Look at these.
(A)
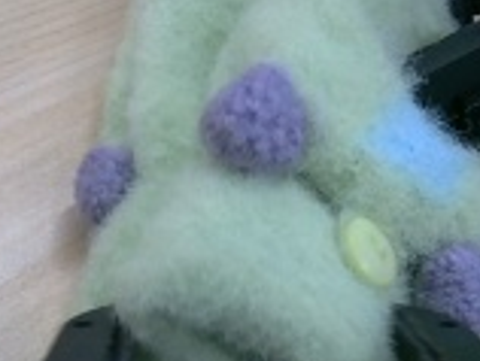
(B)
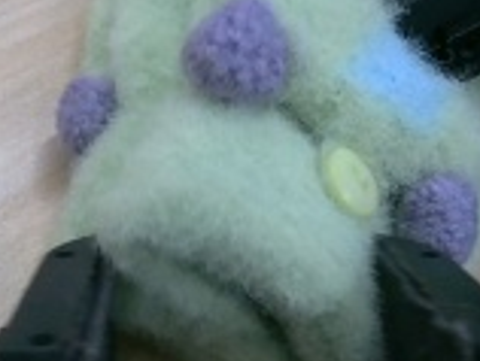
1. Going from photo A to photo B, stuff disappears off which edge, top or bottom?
top
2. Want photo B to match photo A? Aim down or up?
up
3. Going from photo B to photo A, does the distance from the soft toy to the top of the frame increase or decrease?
increase
